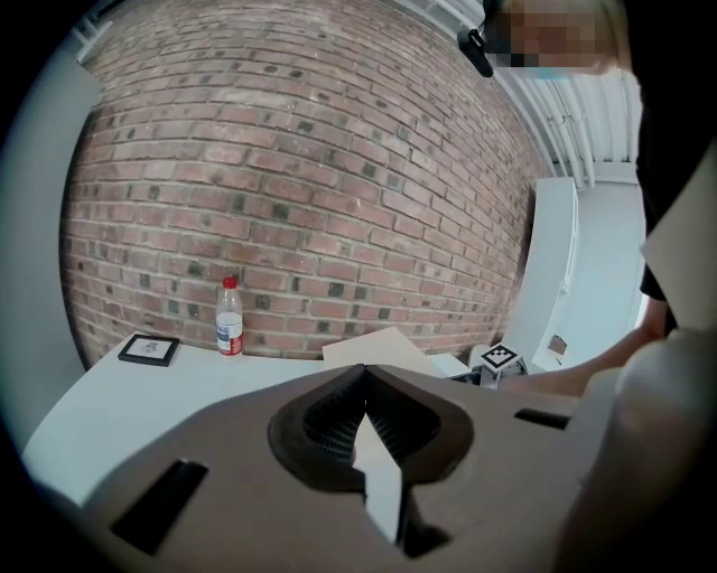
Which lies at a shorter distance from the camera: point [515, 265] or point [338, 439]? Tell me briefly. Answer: Point [338, 439] sits closer.
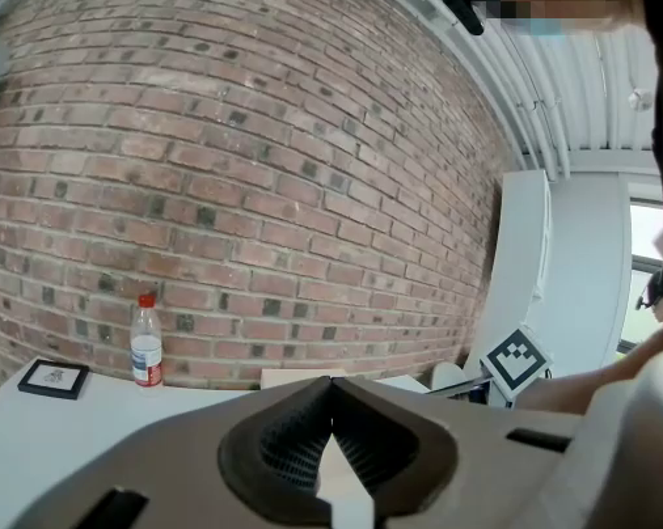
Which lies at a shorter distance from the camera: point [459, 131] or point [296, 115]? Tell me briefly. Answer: Point [296, 115] sits closer.
